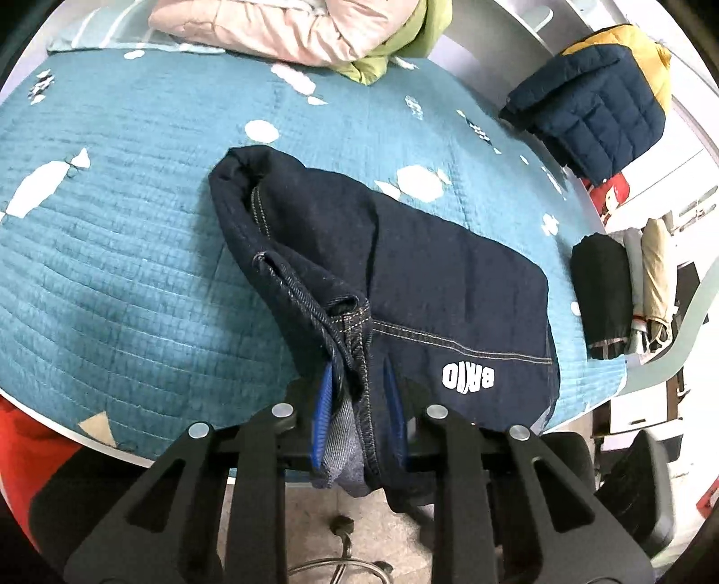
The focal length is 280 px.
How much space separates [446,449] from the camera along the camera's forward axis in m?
0.061

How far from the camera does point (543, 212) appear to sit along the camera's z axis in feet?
2.015

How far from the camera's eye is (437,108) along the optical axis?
0.548m

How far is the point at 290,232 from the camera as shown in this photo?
0.200m

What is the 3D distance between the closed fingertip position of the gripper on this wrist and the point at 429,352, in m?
0.114

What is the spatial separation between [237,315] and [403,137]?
0.393 m

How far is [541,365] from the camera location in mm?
319

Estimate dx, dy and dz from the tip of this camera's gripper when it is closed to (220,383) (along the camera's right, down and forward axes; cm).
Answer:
(-10.0, 3.2, 4.2)

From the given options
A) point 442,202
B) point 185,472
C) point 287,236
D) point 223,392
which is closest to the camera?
point 185,472

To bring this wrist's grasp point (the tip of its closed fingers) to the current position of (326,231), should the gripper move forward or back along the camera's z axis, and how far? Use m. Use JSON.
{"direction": "forward", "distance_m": 0.069}

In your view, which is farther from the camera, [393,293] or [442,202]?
[442,202]

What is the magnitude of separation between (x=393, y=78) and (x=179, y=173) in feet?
1.869

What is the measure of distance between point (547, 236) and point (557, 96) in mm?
489

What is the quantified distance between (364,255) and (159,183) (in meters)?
0.207

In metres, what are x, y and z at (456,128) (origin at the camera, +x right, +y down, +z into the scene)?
(0.229, -0.391, 0.549)

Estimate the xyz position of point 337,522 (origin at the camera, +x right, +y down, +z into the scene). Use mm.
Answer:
(-57, 572, 504)

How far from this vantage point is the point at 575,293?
1.741ft

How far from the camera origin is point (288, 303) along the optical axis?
0.126m

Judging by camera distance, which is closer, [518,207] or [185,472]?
[185,472]

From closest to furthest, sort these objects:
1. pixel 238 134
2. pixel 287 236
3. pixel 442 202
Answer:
pixel 287 236 → pixel 238 134 → pixel 442 202

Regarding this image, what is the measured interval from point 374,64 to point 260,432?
2.000 feet

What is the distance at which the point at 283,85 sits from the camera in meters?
0.324

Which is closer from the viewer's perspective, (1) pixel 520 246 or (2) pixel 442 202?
(2) pixel 442 202

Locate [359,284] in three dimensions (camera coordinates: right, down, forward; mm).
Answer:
(-1, -5, 207)

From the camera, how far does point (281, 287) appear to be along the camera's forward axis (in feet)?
0.412

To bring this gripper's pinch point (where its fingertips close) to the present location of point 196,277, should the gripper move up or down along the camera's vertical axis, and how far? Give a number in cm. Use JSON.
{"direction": "up", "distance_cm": 4.5}

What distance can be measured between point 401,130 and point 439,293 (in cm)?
33.2
